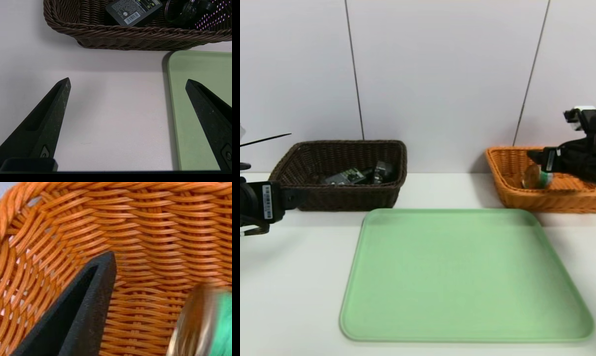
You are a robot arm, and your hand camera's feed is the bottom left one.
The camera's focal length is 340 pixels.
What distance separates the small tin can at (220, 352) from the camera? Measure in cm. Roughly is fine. 17 centimeters
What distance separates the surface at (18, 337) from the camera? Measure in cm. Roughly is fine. 20 centimeters
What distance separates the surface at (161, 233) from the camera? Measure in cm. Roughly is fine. 22 centimeters
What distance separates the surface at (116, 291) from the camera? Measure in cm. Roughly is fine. 26 centimeters
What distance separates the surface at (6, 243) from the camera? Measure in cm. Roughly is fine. 20 centimeters
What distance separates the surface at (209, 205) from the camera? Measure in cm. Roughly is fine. 20 centimeters
